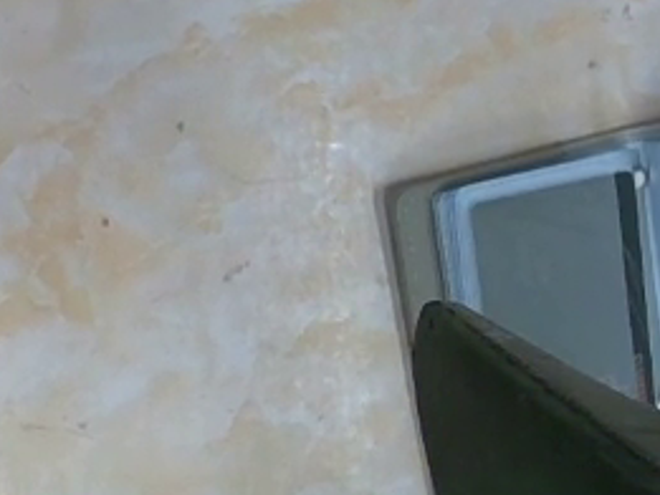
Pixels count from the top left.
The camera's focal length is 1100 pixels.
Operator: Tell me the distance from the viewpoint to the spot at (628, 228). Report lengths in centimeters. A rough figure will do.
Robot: 35 centimeters
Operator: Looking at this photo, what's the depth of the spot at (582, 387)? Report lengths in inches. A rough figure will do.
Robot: 5 inches
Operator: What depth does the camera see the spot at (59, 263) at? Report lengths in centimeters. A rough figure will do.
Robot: 30 centimeters
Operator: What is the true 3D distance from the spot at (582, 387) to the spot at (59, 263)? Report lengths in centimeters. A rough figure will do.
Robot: 20 centimeters
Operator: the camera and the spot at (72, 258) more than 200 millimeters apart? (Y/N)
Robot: Y
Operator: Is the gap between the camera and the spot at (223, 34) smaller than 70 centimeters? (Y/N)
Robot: Y
